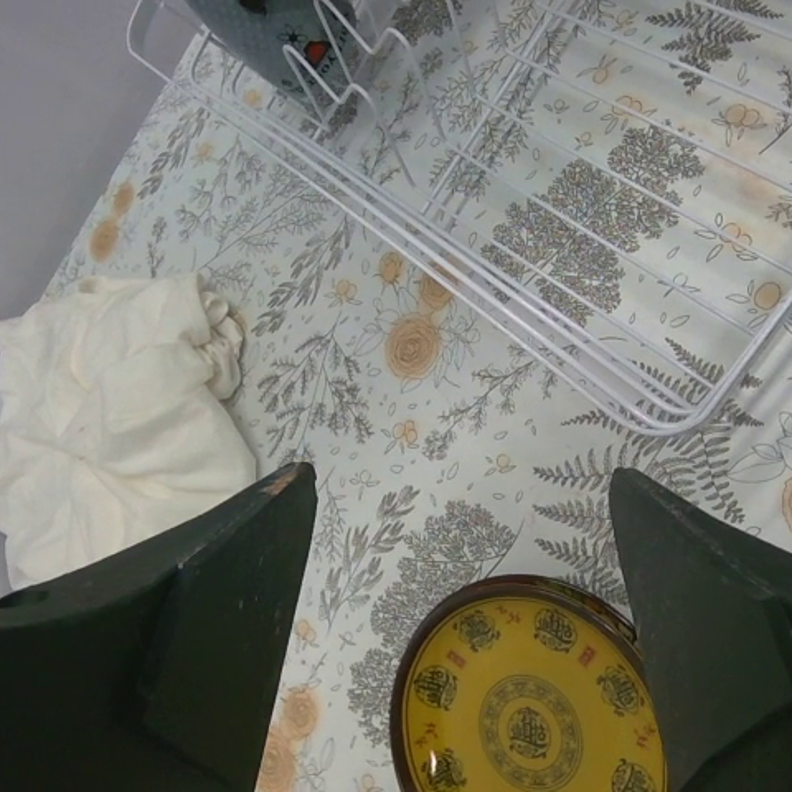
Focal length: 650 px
distance from camera to the yellow plate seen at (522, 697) (cm)? Just the number. 32.3
How far does the yellow plate sit to either side of the jaws (cm)? Just the number. Use signs: + is right. 2.9
